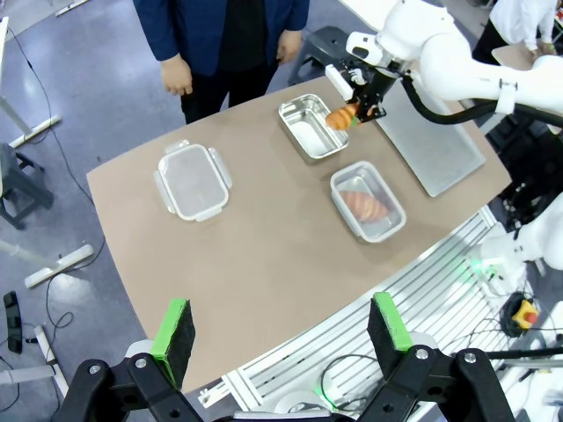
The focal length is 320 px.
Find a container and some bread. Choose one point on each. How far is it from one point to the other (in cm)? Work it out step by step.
Container: at (303, 114), depth: about 86.1 cm
Bread: at (364, 207), depth: about 77.9 cm
Difference in the image plane: about 29.8 cm
Depth difference = 86.1 - 77.9 = 8.2 cm
Distance = sqrt(difference in the image plane^2 + depth difference^2) = sqrt(29.8^2 + 8.2^2) = 30.9 cm
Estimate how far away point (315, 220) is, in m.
0.764
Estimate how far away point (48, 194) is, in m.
1.532
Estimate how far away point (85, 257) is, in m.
1.480
